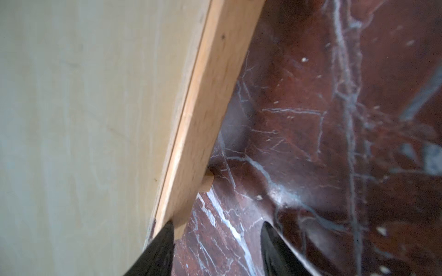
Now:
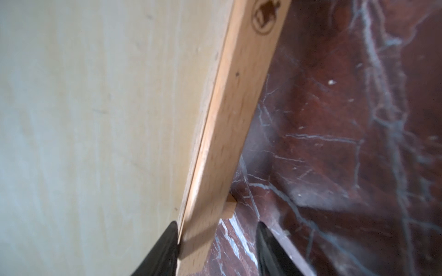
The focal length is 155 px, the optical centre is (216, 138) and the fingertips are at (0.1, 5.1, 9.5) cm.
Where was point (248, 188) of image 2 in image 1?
[225, 162]
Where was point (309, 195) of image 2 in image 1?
[280, 163]
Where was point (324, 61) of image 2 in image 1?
[299, 40]
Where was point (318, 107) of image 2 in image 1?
[292, 82]
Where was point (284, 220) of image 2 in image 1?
[257, 187]
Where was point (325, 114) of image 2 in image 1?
[297, 89]
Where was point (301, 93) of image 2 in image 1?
[277, 70]
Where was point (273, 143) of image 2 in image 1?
[250, 117]
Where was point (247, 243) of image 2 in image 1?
[223, 212]
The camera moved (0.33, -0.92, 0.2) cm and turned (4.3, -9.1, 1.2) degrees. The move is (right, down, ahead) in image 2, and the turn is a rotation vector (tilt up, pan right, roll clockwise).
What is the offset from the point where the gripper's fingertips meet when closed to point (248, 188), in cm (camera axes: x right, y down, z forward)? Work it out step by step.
In image 1: (225, 162)
Lens distortion: small, but non-square pixels can throw off triangulation
Depth by eye ~ 12.2 cm
Right of the camera ~ 2.5 cm
Down from the camera ~ 3.6 cm
From the fingertips = (right, down, depth) - fingertips = (2.5, 3.6, 12.2) - (0.1, 5.1, 9.5) = (2.4, -1.5, 2.7) cm
Between the fingers? no
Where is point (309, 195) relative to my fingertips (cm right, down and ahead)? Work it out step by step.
In image 1: (280, 163)
Lens distortion: small
Corrected for the turn = (280, 163) rotated by (-4.3, 9.1, -1.2) degrees = (313, 176)
Shift in y = 176 - 195 = -19 px
Pixels from centre = 176 - 138 = 38 px
Depth = (focal length * move down - pixels from centre * move ahead) / shift = (155 * (-0.92) - 38 * 0.2) / (-19) = (-142.6 - 7.6) / (-19) = -150.2 / (-19) = 7.9 cm
Right of the camera ~ 4.8 cm
Down from the camera ~ 2.7 cm
From the fingertips = (right, down, depth) - fingertips = (4.8, 2.7, 7.9) - (0.1, 5.1, 9.5) = (4.7, -2.4, -1.6) cm
Between the fingers? no
